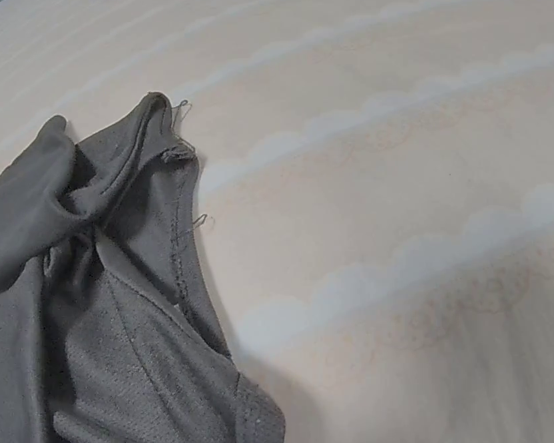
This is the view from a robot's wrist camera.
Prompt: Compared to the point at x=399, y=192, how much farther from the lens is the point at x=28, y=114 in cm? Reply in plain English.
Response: About 11.6 cm further away.

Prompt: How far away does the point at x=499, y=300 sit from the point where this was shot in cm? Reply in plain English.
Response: 10.2 cm, roughly.

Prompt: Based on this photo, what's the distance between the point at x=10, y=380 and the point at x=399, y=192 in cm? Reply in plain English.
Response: Somewhere around 18.0 cm.

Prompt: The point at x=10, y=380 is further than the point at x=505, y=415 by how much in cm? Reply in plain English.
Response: Depth difference is 2.9 cm.

